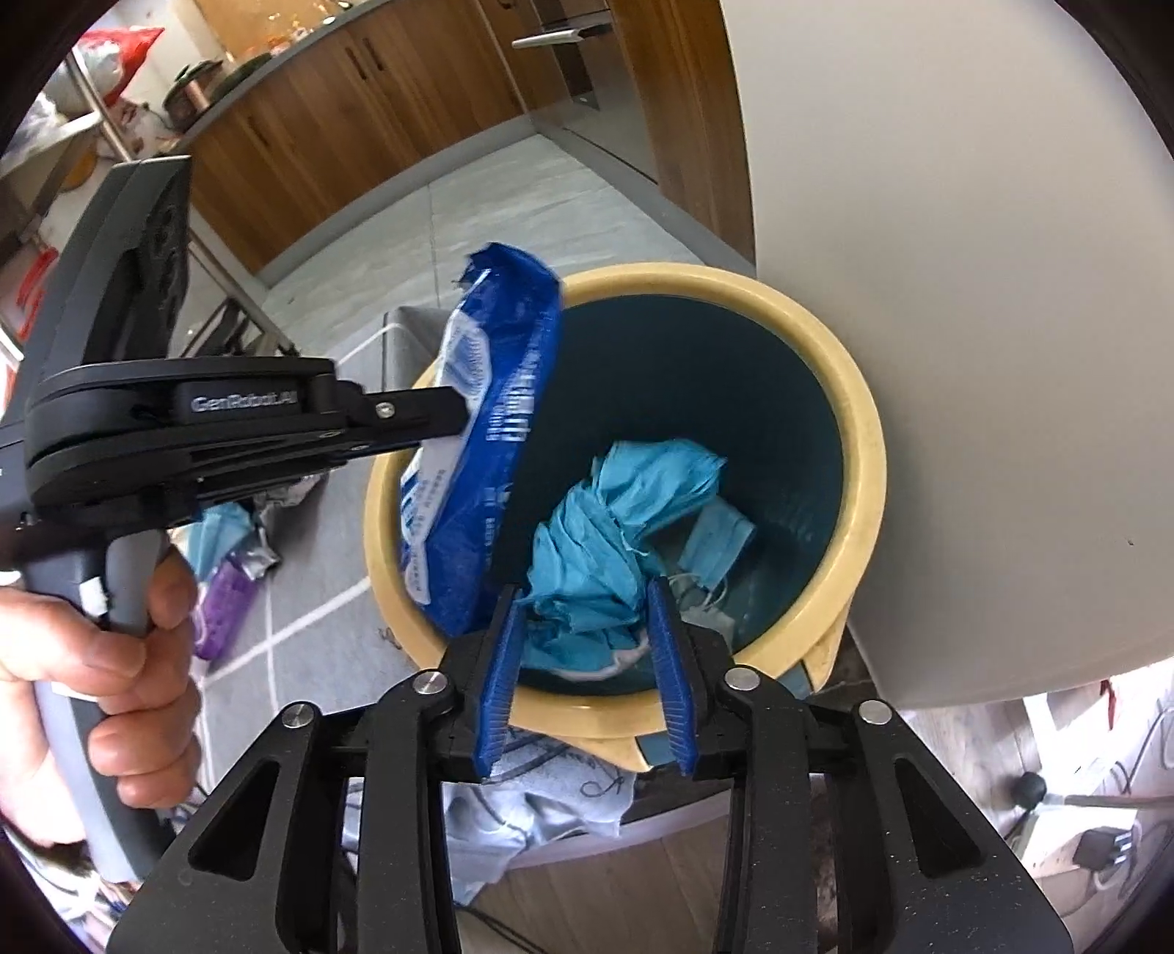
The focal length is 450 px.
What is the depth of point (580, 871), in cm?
30.4
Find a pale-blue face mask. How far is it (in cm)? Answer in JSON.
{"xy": [719, 538], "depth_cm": 38.7}
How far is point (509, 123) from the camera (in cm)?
120.0
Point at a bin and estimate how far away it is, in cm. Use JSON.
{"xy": [706, 356], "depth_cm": 27.3}
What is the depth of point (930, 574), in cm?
19.7
